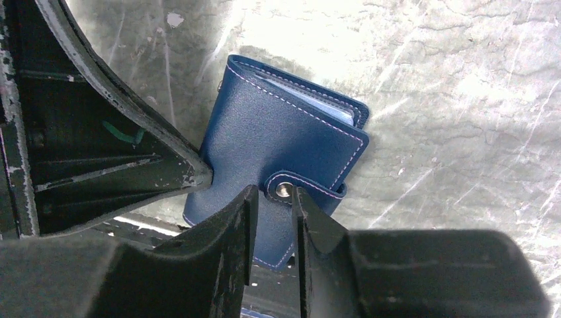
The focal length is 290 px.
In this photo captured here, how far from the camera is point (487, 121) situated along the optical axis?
0.444 feet

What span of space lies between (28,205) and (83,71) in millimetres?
52

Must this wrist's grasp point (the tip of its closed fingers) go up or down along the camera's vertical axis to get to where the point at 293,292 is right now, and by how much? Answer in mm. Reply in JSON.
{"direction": "down", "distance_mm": 80}

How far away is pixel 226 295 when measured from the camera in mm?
76

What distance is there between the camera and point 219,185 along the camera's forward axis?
0.539 feet

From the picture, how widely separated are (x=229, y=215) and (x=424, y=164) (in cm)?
10.6

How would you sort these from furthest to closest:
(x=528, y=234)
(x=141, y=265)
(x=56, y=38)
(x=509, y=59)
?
(x=528, y=234)
(x=509, y=59)
(x=56, y=38)
(x=141, y=265)

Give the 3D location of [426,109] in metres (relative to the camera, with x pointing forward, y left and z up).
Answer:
(0.138, -0.068, 0.023)

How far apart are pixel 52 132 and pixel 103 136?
0.68 inches

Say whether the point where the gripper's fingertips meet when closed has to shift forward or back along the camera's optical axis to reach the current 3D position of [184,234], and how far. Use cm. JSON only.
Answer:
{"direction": "back", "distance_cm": 6.3}

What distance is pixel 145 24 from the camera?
0.15 metres

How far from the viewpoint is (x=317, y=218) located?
0.319ft

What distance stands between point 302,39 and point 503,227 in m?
0.15

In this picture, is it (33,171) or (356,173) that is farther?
(356,173)

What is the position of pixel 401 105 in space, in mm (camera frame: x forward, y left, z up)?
(140, -56, 26)

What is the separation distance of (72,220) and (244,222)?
7.3 centimetres

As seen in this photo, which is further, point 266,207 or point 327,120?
point 266,207

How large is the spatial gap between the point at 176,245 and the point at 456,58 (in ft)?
0.44

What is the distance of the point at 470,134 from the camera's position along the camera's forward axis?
13.9 centimetres

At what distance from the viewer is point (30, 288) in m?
0.03

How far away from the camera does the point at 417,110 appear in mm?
139

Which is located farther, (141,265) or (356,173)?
(356,173)

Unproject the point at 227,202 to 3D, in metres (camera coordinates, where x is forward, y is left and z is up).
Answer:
(0.168, 0.034, -0.026)

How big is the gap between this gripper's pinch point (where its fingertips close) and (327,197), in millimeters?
27

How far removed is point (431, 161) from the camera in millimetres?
149

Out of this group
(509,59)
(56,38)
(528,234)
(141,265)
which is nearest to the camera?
(141,265)

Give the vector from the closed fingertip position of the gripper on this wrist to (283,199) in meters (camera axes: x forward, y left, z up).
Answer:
(0.005, -0.005, -0.004)
